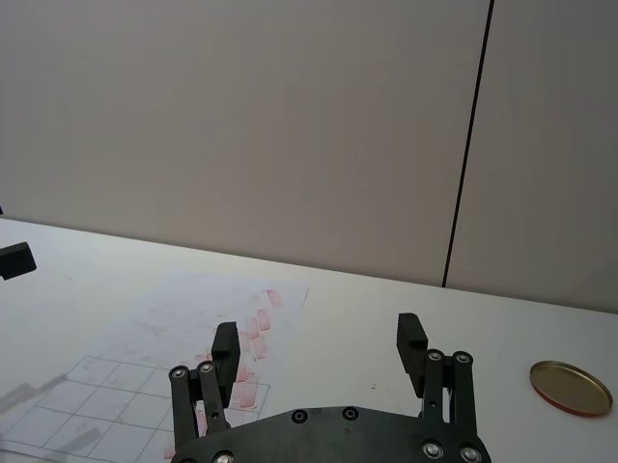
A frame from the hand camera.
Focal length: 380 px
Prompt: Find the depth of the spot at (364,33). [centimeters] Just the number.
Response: 49.3

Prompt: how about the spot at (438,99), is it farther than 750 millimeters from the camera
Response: no

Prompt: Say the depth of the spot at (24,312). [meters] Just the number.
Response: 0.456

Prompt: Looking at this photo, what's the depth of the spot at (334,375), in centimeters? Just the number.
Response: 40.3

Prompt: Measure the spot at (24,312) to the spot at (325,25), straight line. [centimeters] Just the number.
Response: 52.5

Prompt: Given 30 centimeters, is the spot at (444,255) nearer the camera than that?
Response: no

